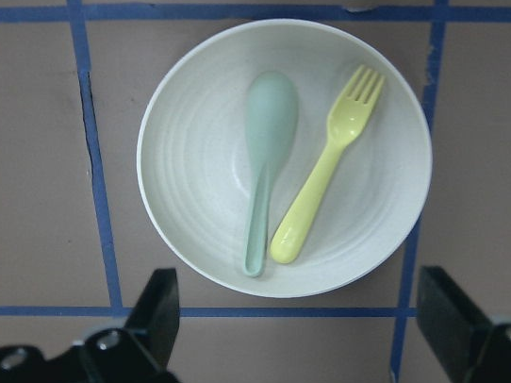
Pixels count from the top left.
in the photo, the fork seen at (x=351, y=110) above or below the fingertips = above
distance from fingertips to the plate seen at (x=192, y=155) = 18 cm
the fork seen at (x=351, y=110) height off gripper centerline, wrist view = 5 cm up
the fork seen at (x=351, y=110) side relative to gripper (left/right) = right
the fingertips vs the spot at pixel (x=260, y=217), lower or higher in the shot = lower
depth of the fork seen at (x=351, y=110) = 30 cm
